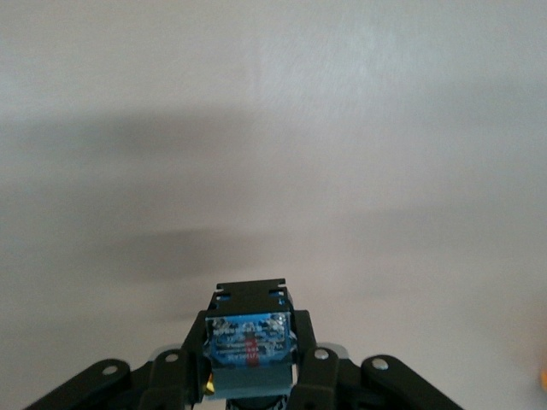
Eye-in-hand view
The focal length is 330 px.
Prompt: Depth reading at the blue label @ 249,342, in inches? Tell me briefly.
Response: 5.1 inches, roughly.

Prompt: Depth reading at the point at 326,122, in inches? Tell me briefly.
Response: 9.7 inches, roughly.

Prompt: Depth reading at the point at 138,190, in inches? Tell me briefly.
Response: 9.9 inches, roughly.

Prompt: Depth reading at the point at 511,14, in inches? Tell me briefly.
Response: 9.1 inches, roughly.

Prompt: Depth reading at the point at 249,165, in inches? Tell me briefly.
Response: 9.9 inches, roughly.

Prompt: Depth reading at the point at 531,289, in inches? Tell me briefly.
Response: 12.0 inches, roughly.

